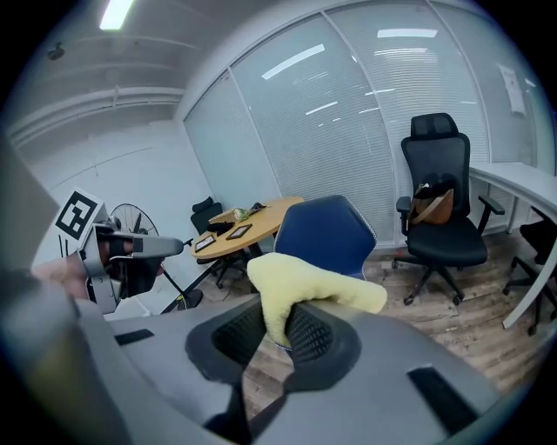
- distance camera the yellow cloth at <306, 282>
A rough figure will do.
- Estimated at 0.09 m.
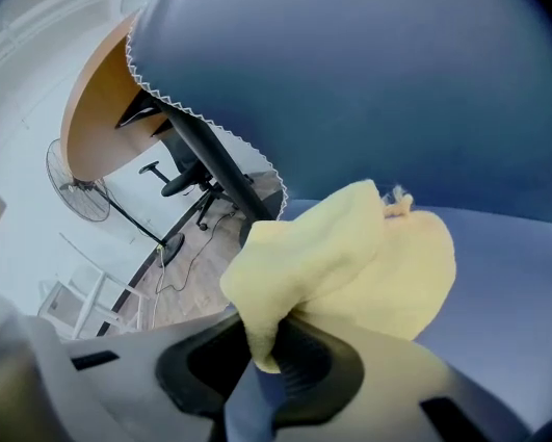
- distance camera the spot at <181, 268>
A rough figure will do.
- Estimated at 1.03 m.
